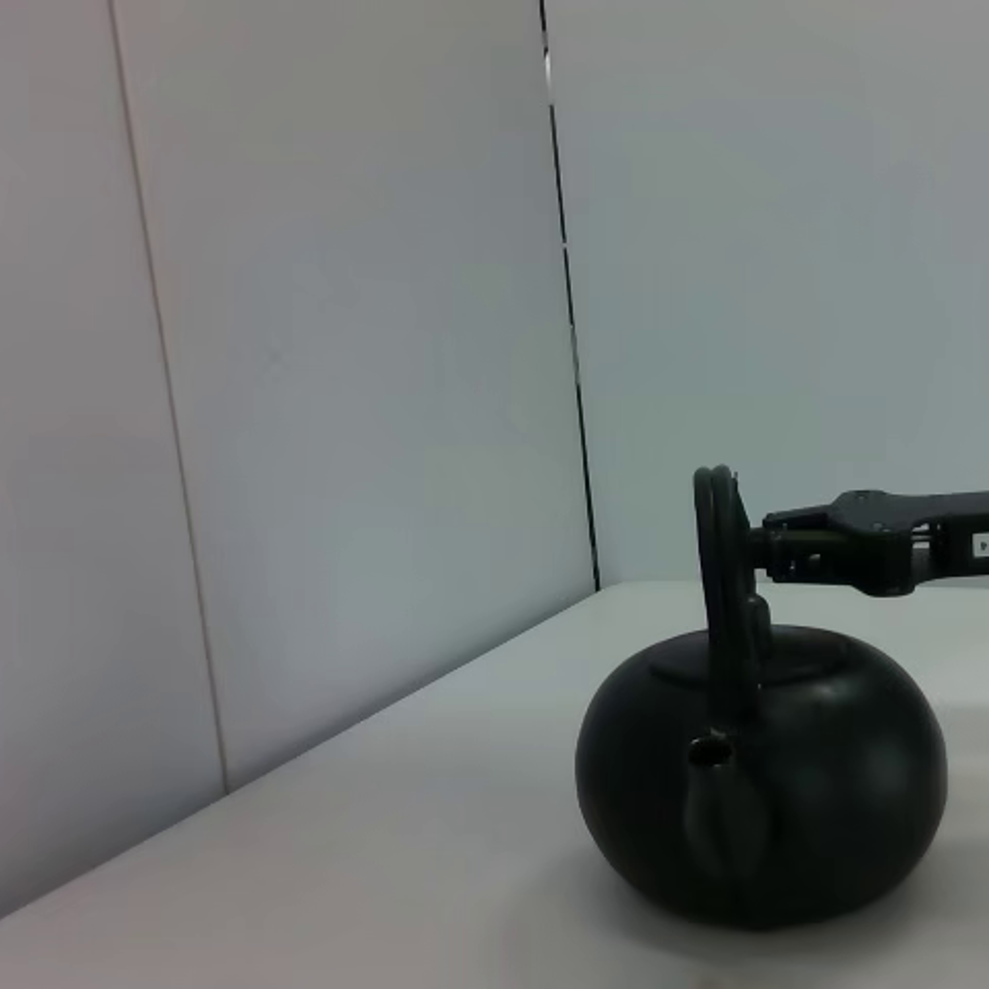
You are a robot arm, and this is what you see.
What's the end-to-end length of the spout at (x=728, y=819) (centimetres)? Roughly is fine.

4 centimeters

